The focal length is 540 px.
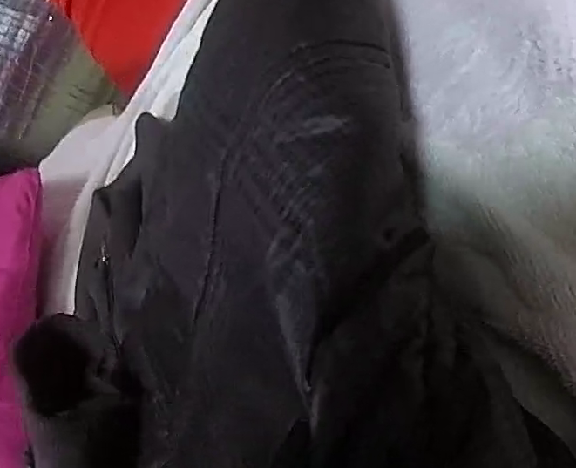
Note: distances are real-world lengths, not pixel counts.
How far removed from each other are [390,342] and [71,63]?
0.95 metres

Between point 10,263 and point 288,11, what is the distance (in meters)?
0.39

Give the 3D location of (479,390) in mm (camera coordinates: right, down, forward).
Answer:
(34, 29, 90)

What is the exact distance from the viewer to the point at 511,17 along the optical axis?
149 mm

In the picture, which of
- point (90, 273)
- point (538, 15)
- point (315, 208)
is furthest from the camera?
point (90, 273)

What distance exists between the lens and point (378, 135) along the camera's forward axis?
0.12 m

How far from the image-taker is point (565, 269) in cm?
11.6

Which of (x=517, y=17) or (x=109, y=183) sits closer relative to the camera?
(x=517, y=17)

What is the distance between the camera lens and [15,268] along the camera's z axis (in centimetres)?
44.4

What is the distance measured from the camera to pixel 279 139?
0.445 feet

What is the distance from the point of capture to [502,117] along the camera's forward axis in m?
0.14

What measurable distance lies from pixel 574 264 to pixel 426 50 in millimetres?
97

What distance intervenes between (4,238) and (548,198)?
17.70 inches

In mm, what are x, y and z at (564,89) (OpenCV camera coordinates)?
(72, -41, 128)

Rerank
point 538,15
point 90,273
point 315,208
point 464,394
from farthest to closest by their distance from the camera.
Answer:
point 90,273 > point 538,15 > point 315,208 > point 464,394

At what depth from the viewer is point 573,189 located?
0.390 feet

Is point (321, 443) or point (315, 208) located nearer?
point (321, 443)

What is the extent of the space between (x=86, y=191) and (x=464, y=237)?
0.45 meters

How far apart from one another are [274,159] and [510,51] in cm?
7.9

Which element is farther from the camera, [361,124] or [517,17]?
[517,17]

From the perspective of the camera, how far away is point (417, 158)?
165 mm

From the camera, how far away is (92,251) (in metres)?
0.39

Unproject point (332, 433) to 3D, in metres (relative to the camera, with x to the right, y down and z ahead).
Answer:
(0.007, 0.036, 0.093)
